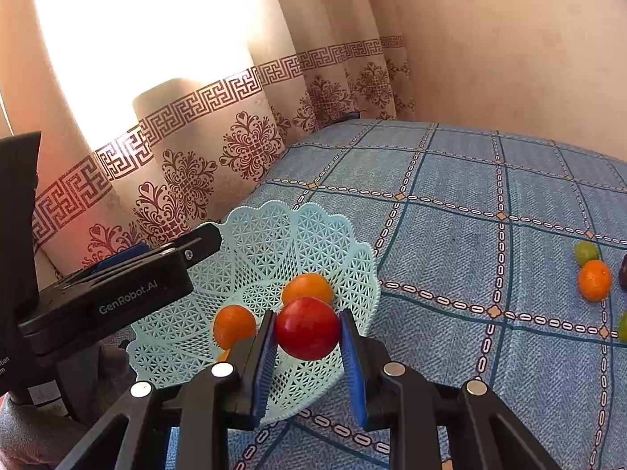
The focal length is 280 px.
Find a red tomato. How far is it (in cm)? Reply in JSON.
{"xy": [306, 330], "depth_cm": 11.1}
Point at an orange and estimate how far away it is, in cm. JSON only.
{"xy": [306, 284], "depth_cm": 22.1}
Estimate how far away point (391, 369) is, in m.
0.08
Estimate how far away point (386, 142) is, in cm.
43.3
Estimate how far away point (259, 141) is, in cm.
46.8
